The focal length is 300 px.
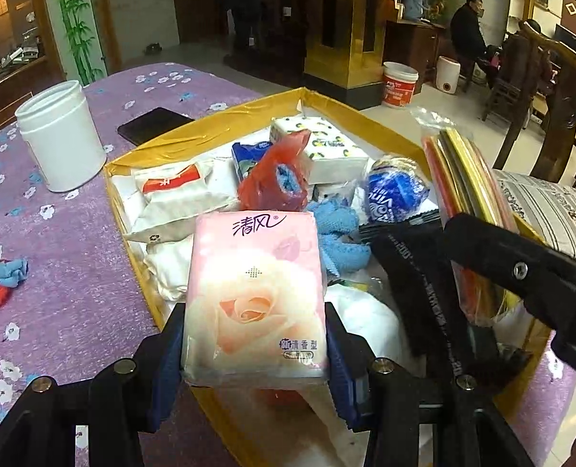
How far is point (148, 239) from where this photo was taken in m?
0.160

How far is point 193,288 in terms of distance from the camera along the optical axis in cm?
10.1

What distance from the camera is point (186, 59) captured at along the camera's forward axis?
2.991m

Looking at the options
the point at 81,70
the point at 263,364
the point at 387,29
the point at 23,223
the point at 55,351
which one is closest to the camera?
the point at 263,364

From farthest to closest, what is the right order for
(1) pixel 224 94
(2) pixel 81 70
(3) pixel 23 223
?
(2) pixel 81 70 > (1) pixel 224 94 > (3) pixel 23 223

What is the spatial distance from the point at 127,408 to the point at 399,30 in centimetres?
258.3

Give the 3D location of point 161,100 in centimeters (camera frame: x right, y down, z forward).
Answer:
(-18.9, -20.7, 39.0)

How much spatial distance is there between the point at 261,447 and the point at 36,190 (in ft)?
1.162

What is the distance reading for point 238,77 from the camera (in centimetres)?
251.2

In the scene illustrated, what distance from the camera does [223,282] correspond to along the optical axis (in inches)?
4.00

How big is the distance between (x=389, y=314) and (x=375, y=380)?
2.52 inches

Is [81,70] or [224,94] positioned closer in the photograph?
[224,94]

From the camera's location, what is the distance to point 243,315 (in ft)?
0.316

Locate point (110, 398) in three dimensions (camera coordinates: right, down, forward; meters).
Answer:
(-0.043, 0.042, 0.056)

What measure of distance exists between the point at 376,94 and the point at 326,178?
2.177 meters

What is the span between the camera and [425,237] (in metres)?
0.165

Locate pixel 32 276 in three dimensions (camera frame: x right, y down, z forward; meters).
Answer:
(-0.210, 0.036, 0.176)

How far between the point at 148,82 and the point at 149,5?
3.996 m

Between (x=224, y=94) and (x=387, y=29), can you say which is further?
(x=387, y=29)

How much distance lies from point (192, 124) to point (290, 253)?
0.649ft

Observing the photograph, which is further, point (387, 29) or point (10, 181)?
point (387, 29)

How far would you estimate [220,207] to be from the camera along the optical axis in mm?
173

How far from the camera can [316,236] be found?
0.115 metres
